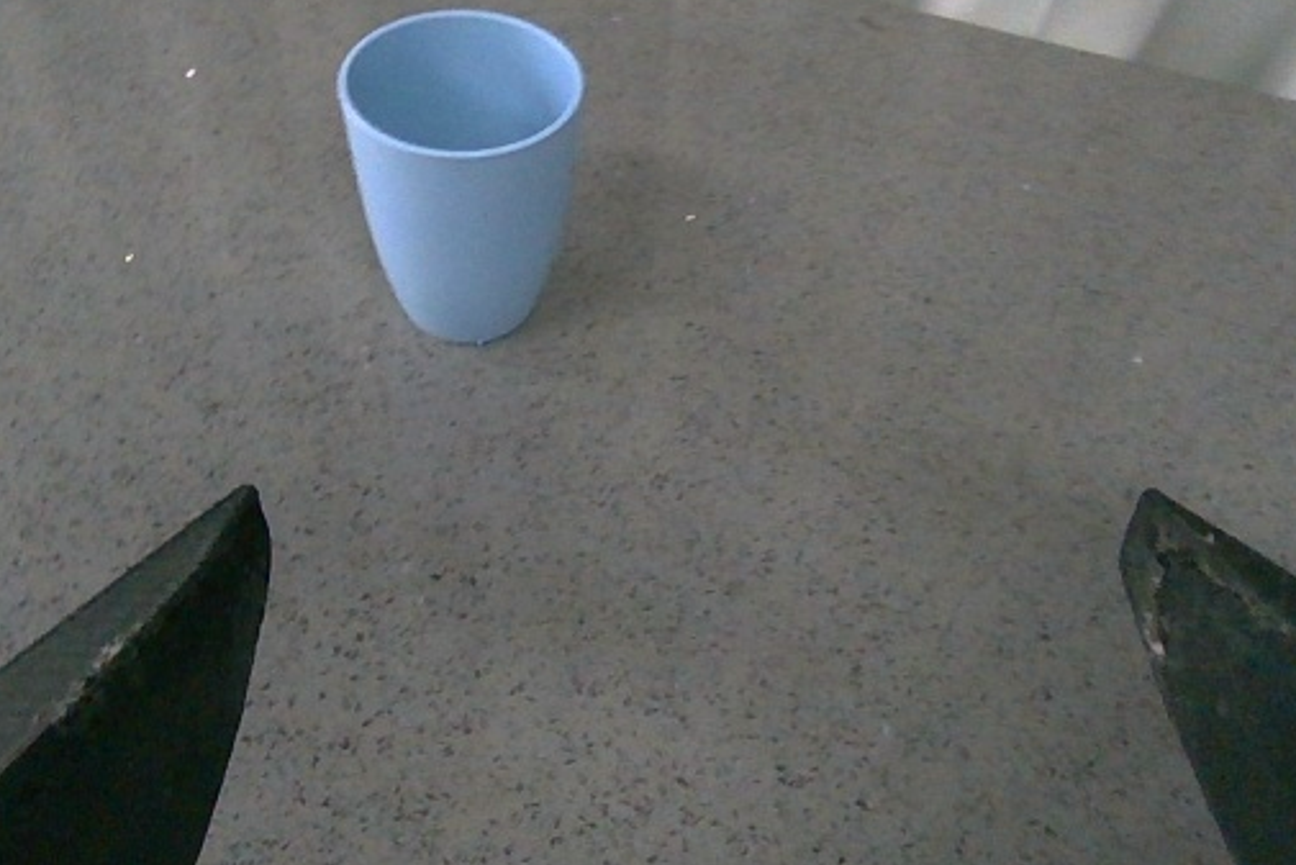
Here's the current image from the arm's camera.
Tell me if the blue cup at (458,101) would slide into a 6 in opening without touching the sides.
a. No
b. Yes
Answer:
b
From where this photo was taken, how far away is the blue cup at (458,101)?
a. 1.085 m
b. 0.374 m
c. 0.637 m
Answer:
b
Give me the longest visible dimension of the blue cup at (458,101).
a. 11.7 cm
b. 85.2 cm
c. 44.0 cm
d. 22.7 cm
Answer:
a
